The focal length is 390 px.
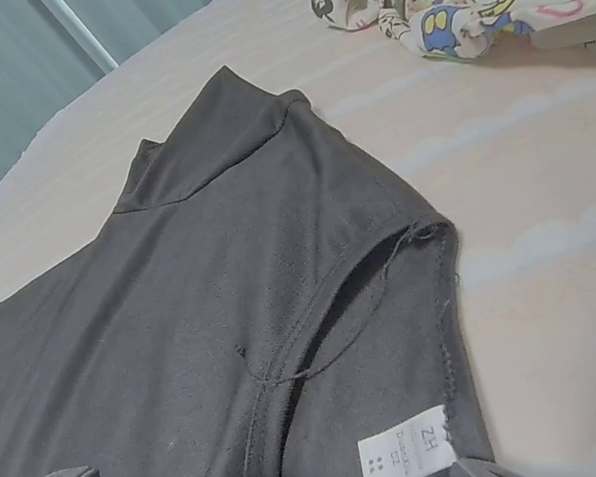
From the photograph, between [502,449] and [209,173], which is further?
[209,173]

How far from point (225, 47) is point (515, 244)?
0.52m

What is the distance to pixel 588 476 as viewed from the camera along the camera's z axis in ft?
0.26

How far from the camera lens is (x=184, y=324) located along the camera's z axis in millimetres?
186

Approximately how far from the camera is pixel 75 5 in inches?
51.55

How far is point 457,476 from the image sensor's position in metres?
0.09

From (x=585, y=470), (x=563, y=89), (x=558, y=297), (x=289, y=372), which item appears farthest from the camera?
(x=563, y=89)

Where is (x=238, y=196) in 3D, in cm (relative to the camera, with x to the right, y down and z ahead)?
(-3.6, -2.6, 23.3)

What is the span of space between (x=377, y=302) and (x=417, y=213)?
0.132 feet

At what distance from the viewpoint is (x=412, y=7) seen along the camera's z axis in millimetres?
264

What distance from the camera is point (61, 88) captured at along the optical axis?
5.136ft

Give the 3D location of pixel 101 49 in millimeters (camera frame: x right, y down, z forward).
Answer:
(-816, -823, 1456)

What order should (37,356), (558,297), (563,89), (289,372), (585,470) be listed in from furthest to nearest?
(37,356) > (563,89) > (289,372) > (558,297) > (585,470)

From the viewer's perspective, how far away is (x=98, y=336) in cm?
21.2

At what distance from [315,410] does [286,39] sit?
0.41 m

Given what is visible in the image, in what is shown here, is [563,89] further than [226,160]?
No

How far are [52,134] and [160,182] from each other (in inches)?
35.63

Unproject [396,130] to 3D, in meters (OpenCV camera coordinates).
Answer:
(0.056, -0.061, 0.216)

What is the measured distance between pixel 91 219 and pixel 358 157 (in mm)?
288

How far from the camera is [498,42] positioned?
227 mm

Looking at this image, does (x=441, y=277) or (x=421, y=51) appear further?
(x=421, y=51)

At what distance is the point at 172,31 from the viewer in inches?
38.84

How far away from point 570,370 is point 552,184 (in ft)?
0.26
